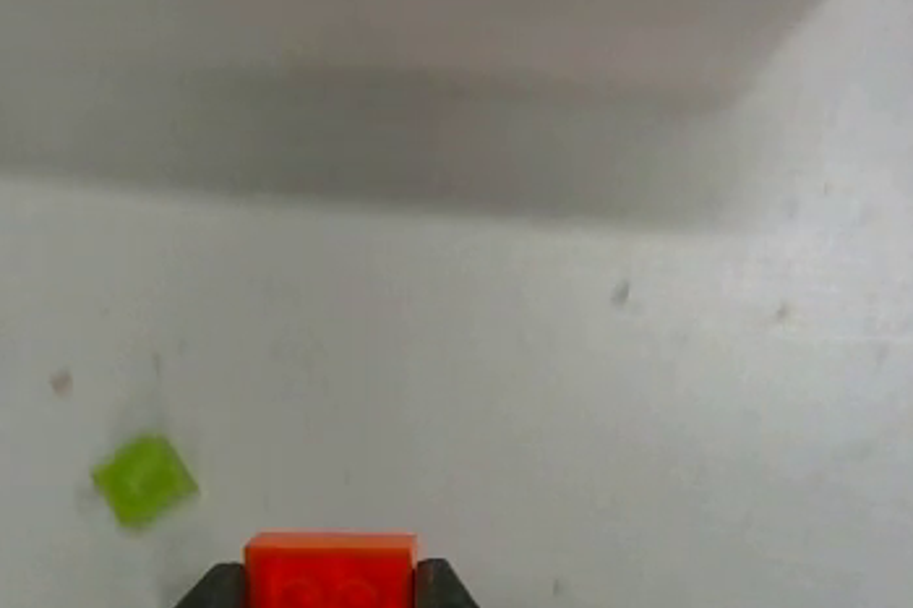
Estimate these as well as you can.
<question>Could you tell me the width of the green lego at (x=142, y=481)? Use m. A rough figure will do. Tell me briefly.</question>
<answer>Looks like 0.02 metres.</answer>
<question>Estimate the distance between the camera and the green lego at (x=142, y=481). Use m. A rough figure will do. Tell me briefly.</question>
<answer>Roughly 0.24 metres.</answer>
